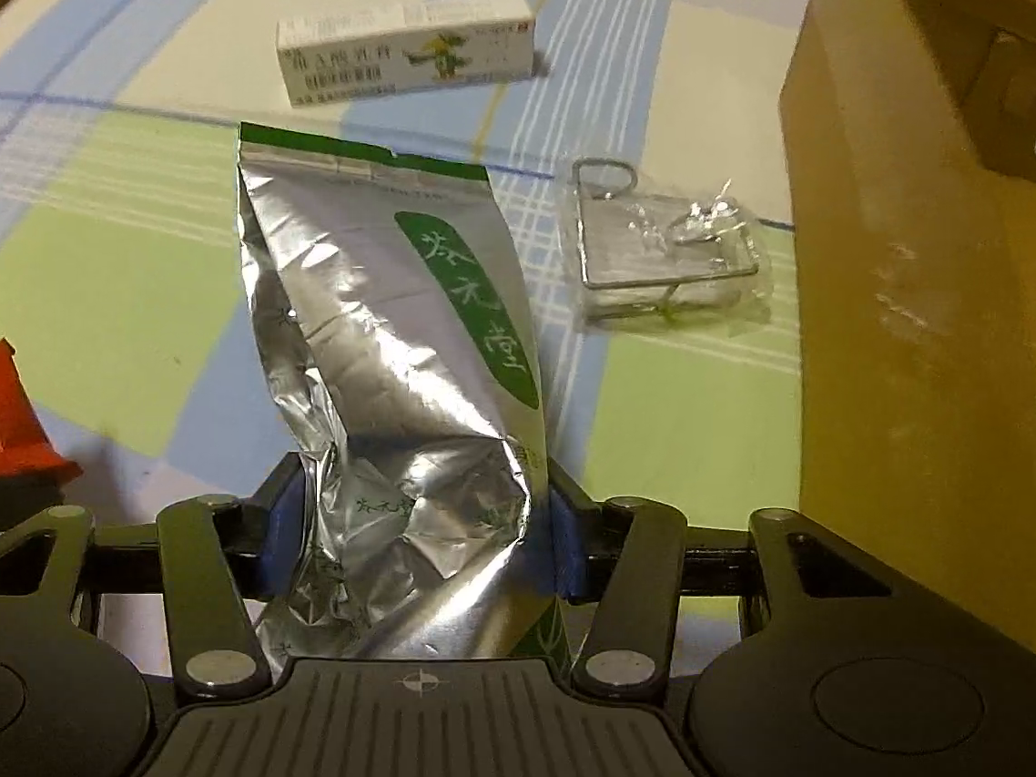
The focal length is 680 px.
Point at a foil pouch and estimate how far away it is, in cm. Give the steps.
Location: (383, 280)
Edges: (273, 397), (538, 384)
Span in the image = sqrt((538 - 273)^2 + (397 - 384)^2) = 265 px
Real span ≈ 4.7 cm
Distance = focal length * real span / span in the image = 680 * 4.7 / 265 = 12.1 cm
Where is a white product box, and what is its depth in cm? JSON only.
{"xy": [469, 36], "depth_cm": 29.8}
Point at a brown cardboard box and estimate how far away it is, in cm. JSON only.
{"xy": [959, 41], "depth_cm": 22.7}
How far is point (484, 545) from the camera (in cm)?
9.6
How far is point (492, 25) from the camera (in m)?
0.295
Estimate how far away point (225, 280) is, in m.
0.266
